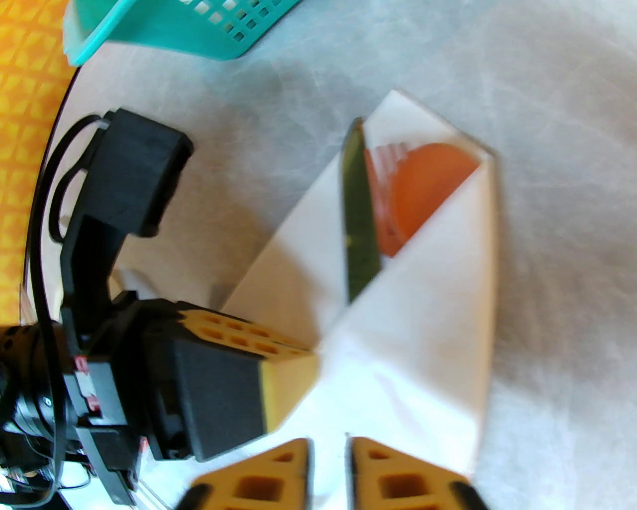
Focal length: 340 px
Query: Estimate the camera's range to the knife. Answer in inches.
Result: 5.8
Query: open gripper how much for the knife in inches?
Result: 0.6
